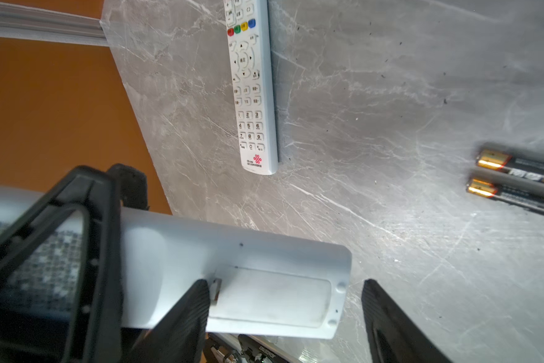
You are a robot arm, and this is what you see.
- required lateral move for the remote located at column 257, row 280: left
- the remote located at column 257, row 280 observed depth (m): 0.100
